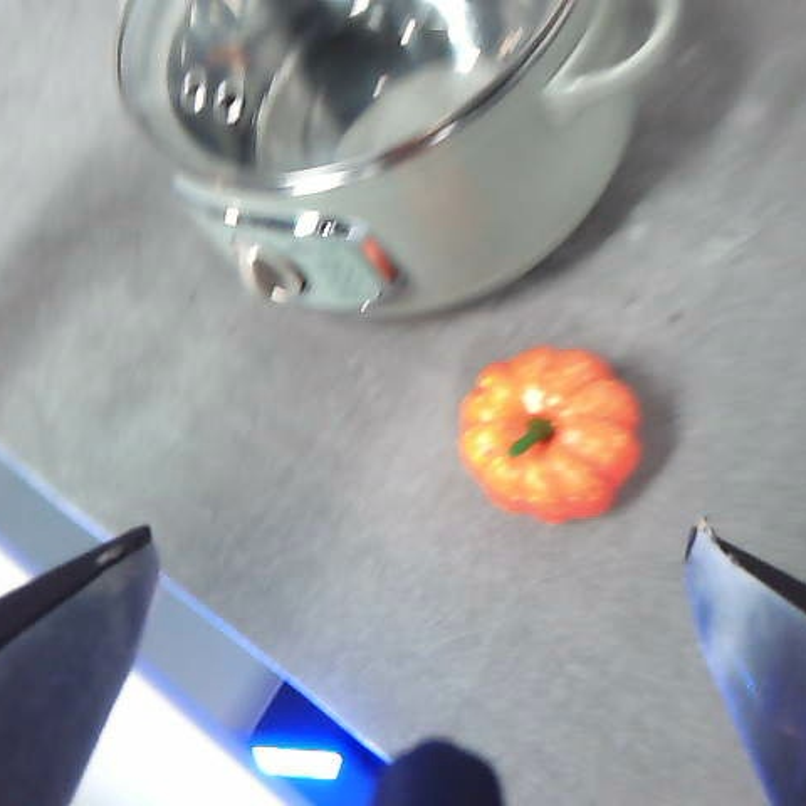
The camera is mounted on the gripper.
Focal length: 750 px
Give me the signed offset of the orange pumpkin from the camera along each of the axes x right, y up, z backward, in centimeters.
(5.4, -0.7, -33.1)

